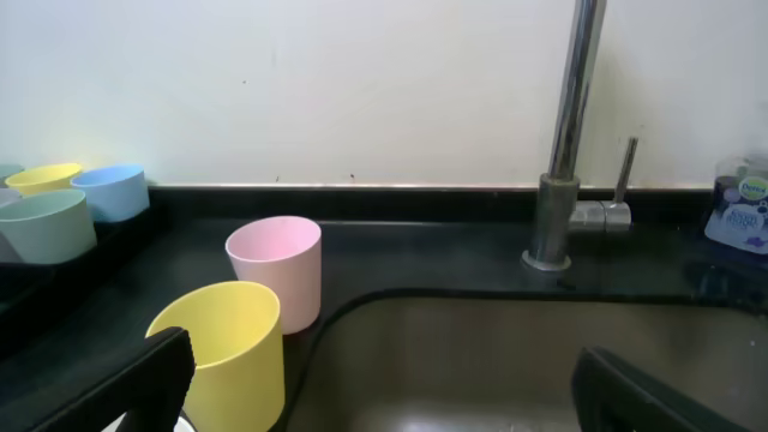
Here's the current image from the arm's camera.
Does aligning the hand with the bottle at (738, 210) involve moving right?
Yes.
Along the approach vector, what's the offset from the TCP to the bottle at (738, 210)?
0.251 m.
